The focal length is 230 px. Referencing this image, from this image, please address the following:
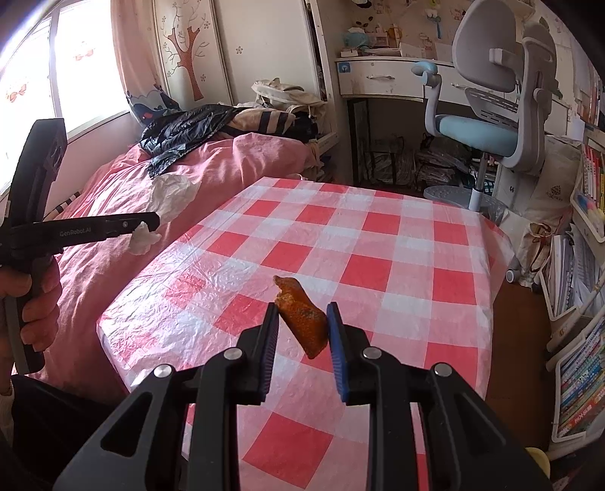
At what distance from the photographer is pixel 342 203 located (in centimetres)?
40.3

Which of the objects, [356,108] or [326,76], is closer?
[326,76]

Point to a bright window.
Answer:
(45, 76)

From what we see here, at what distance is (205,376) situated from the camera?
0.061 meters

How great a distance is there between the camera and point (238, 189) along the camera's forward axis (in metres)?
0.518

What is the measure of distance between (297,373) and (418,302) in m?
0.146

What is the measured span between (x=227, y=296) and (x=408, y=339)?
0.211 m

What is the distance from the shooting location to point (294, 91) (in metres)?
0.837

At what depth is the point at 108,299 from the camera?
289mm

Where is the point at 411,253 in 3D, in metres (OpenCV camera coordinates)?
(0.144, 0.000, 0.284)

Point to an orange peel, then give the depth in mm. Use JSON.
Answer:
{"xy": [303, 321], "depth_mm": 107}

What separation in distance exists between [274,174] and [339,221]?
31.0cm

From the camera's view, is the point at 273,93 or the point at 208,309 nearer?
the point at 208,309

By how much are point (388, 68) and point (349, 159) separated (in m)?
0.577

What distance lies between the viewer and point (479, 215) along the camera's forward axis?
0.317m

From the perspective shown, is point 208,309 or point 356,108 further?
point 356,108

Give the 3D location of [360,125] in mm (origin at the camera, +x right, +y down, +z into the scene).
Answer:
(351, -772, 1219)

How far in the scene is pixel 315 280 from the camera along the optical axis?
27.6 cm

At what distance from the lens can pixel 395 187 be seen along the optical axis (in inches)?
50.71

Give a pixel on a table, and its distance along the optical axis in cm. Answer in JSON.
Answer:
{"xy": [397, 242], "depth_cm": 30.5}
